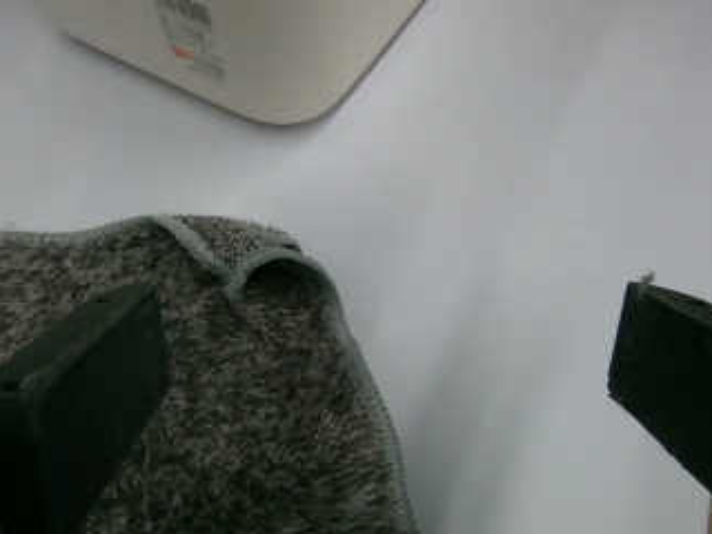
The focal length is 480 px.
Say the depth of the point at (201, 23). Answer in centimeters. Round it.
It's roughly 17 centimeters from the lens.
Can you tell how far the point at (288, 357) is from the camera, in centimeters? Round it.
That's 15 centimeters.
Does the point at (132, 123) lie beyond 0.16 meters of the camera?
yes
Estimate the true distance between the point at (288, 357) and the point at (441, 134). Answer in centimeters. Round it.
About 13 centimeters.
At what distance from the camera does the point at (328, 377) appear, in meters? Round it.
Close to 0.13 meters.
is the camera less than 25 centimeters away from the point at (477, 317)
yes
